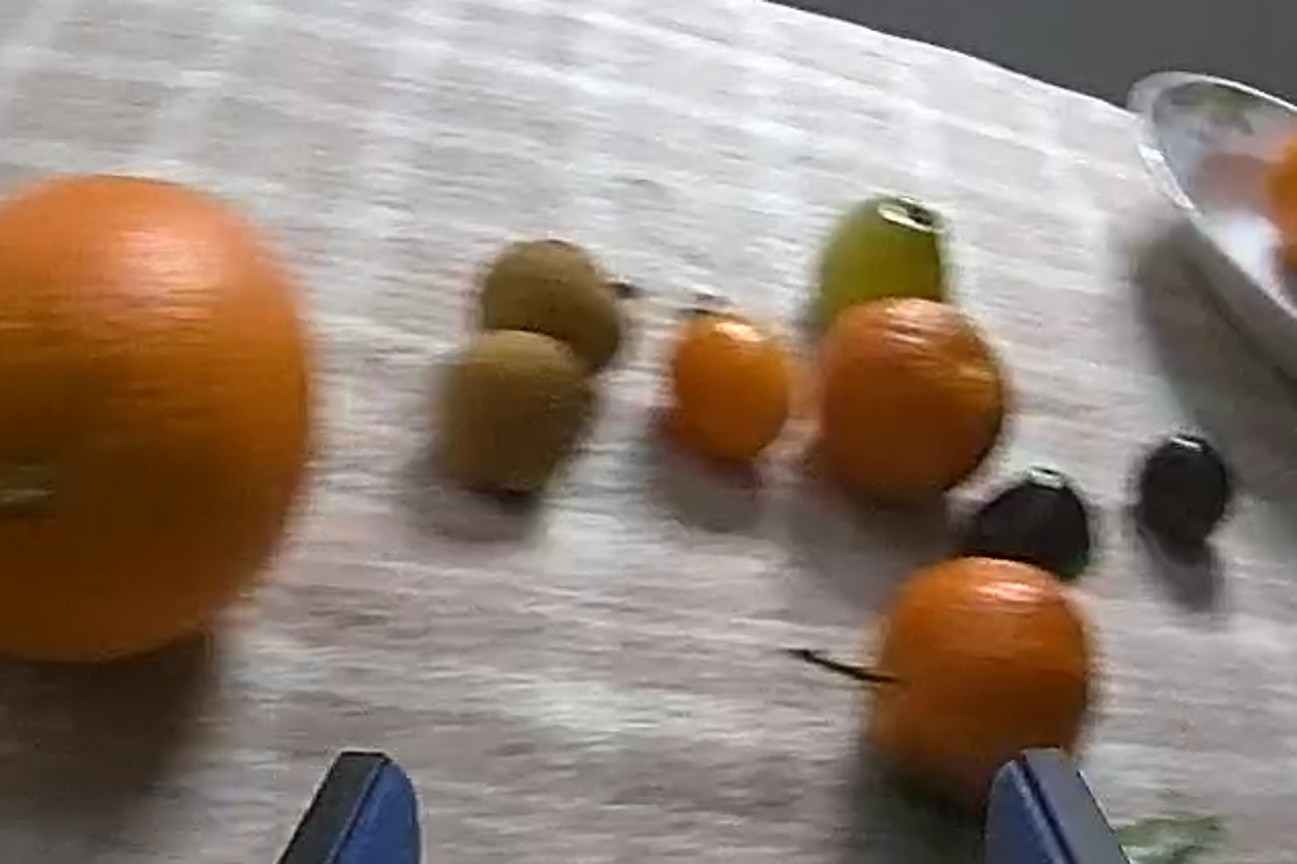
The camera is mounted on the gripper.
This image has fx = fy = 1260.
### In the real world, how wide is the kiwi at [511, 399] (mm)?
26 millimetres

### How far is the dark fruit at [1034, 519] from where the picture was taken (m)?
0.225 metres

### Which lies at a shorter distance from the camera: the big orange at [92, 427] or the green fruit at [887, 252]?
The big orange

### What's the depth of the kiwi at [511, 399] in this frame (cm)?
20.9 centimetres

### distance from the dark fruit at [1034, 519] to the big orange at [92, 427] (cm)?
16.1 centimetres

